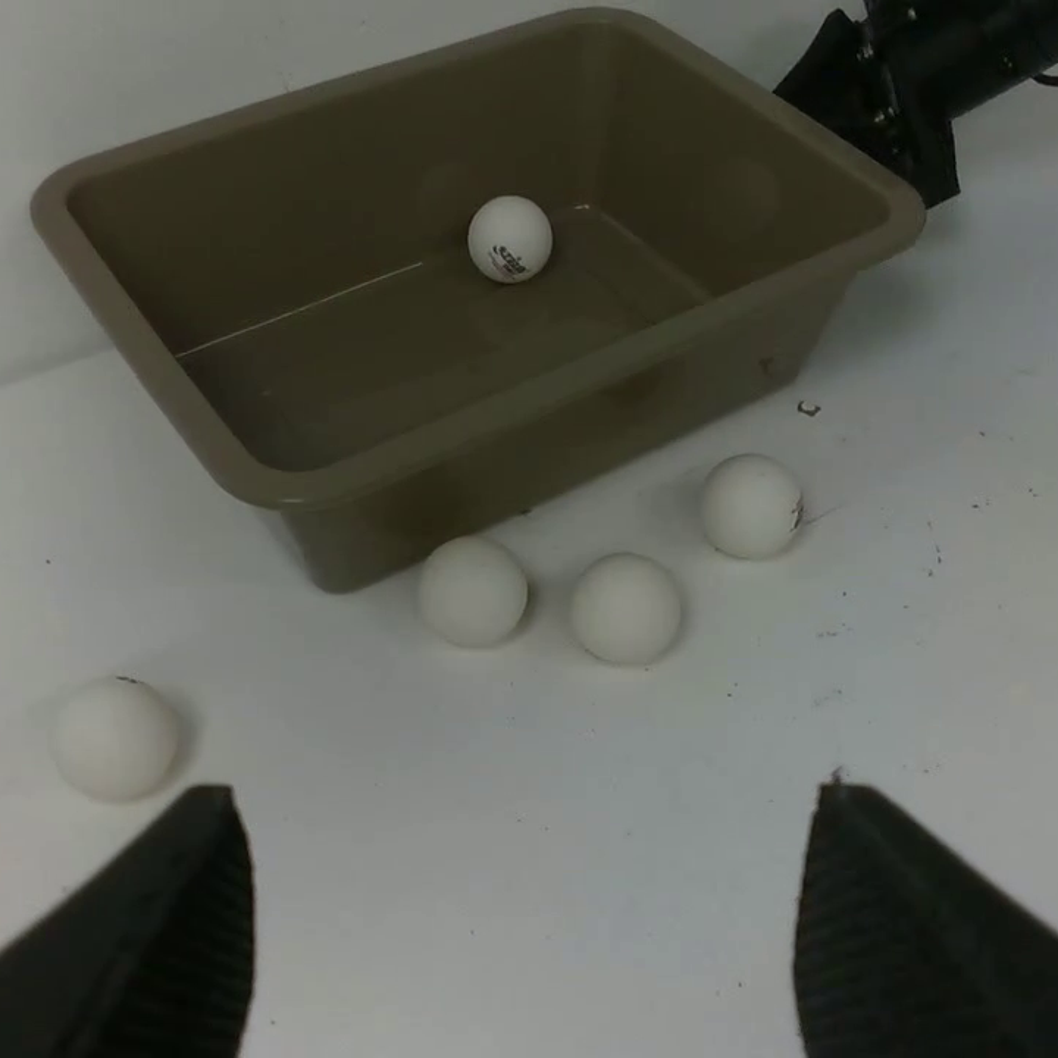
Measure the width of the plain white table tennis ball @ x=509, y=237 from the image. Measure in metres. 0.040
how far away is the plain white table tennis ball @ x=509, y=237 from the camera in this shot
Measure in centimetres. 61.6
